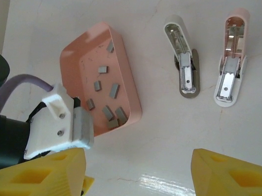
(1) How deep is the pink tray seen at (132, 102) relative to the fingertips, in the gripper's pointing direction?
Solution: That'd be 18.2 centimeters.
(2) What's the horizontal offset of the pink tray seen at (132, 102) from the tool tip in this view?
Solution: 0.7 centimeters to the left or so.
